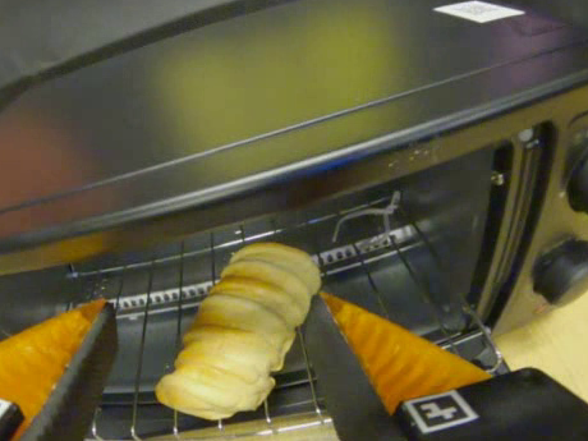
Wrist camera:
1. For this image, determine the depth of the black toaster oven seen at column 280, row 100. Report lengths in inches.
About 5 inches
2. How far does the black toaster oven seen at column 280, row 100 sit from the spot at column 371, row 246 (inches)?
About 7 inches
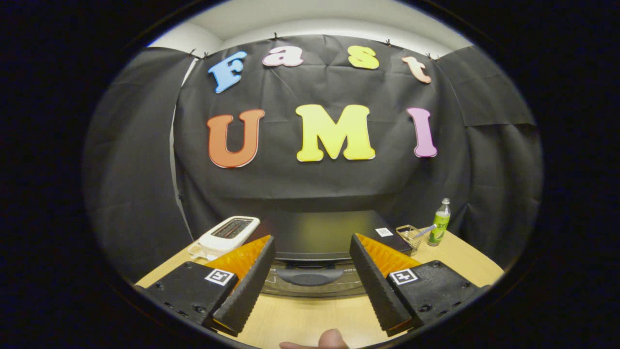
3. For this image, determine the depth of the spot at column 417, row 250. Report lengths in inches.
About 17 inches
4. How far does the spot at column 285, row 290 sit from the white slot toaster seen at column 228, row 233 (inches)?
About 9 inches
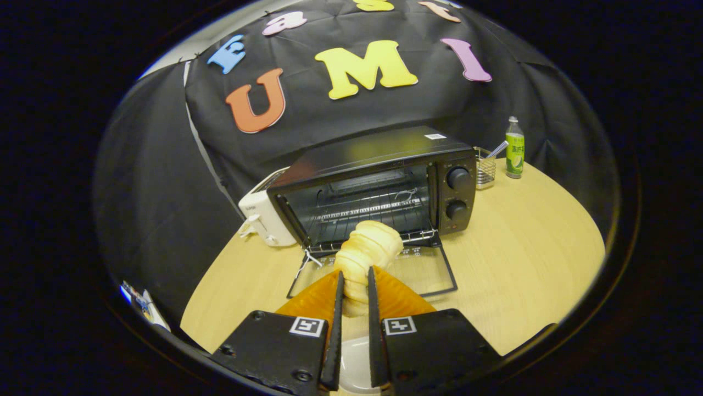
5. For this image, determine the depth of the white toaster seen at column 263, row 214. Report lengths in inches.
About 14 inches
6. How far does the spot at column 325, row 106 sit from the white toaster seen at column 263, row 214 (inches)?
About 19 inches
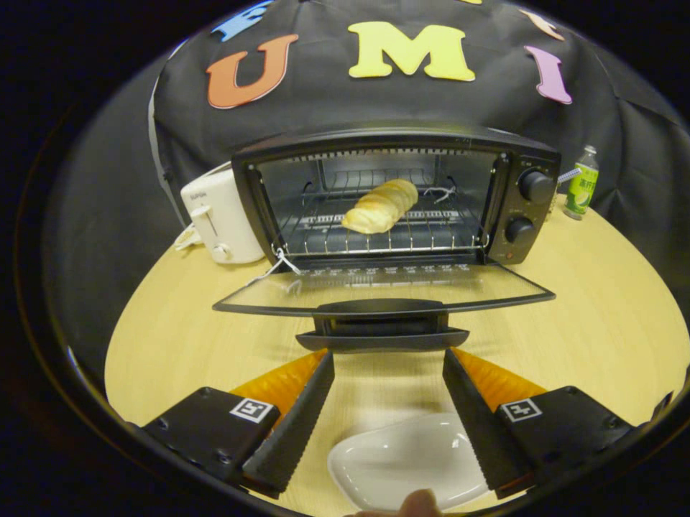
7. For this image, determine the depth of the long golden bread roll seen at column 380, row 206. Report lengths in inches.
About 9 inches
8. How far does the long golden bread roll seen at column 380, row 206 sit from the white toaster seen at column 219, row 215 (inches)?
About 9 inches
